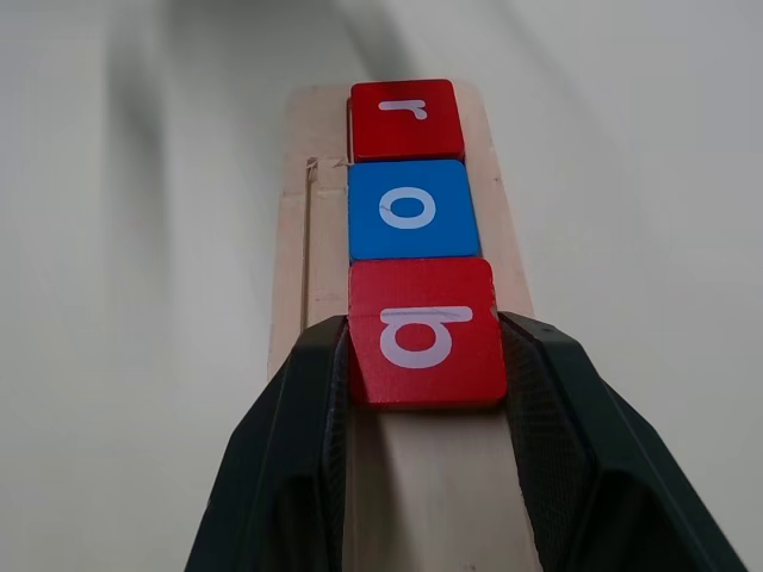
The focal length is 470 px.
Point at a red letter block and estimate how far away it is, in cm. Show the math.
Location: (425, 330)
Edge pixels: (351, 335), (499, 332)
Apparent size = √((499 - 351)² + (335 - 332)²) = 148 px
Actual size ≈ 2.9 cm
Depth = focal length × actual size / apparent size = 470 × 2.9 / 148 = 9.2 cm
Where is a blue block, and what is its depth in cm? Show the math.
Location: (411, 211)
Edge pixels: (348, 212), (473, 207)
Apparent size = √((473 - 348)² + (212 - 207)²) = 125 px
Actual size ≈ 3.1 cm
Depth = focal length × actual size / apparent size = 470 × 3.1 / 125 = 11.7 cm
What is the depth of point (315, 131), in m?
0.138
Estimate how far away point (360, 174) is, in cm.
12.3
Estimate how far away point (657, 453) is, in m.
0.062
